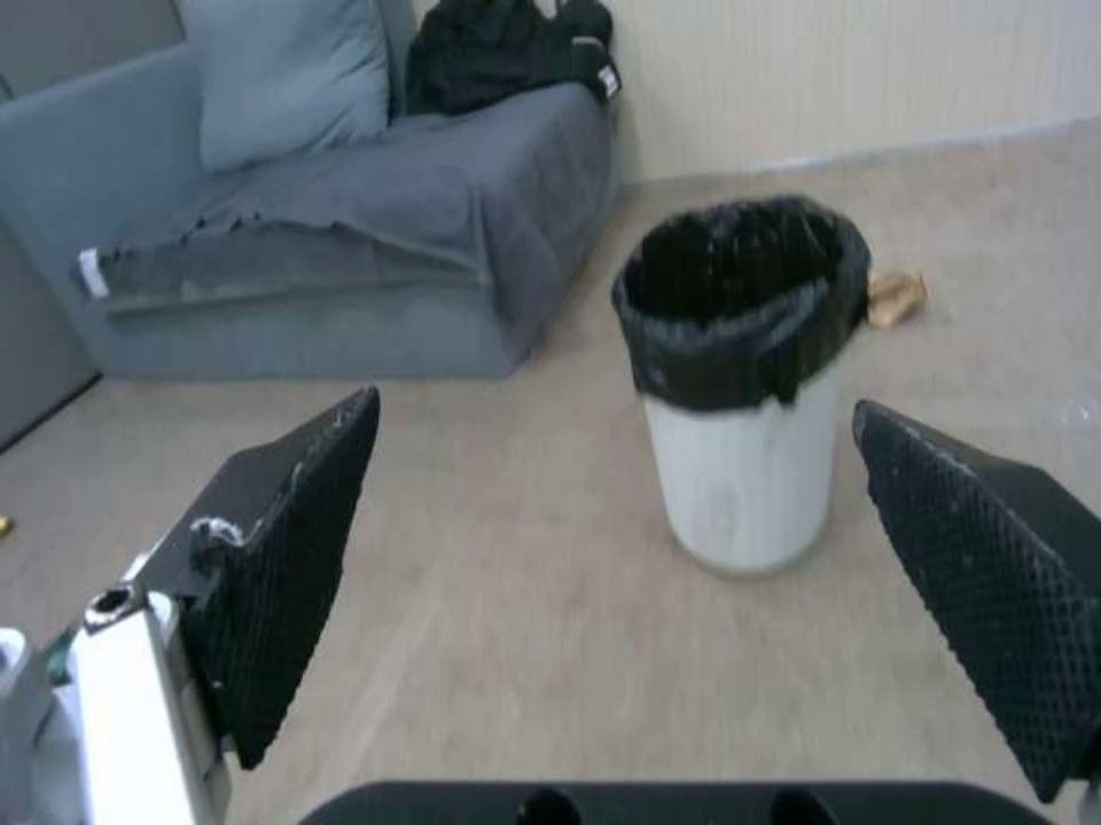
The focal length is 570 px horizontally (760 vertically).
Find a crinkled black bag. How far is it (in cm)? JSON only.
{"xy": [740, 296], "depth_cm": 69.9}
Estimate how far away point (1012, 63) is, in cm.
120.1
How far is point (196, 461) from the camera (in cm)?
118.3
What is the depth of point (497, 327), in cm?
102.7
